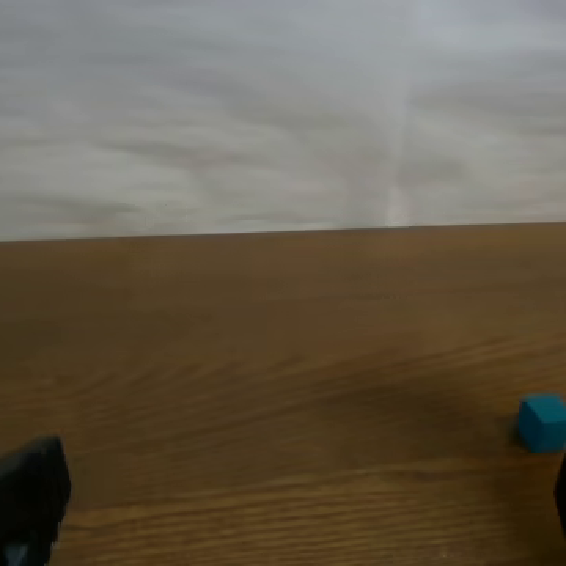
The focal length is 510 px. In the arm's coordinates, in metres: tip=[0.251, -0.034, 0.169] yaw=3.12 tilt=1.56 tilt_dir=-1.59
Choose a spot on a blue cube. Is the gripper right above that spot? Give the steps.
Blue cube: pixel (546, 423)
Where the gripper would land: below the picture
Gap right in the picture ≈ 0.153 m
Gap up in the picture ≈ 0.193 m
Picture right, in the arm's axes = (cos(yaw), sin(yaw)) = (cos(3.12), sin(3.12)) = (-1.000, 0.022)
Picture up, in the arm's axes = (-sin(yaw), cos(yaw)) = (-0.022, -1.000)
Move = gap right · picture right + gap up · picture up = 0.153 · (-1.000, 0.022) + 0.193 · (-0.022, -1.000) = (-0.157, -0.190) m
New position = tip + move = (0.251, -0.034) + (-0.157, -0.190) = (0.094, -0.224) m
Distance to move = √((-0.157)² + (-0.190)²) = 0.246 m
Lined up (within 0.02 m)? 0.246 ≥ 0.02, so no
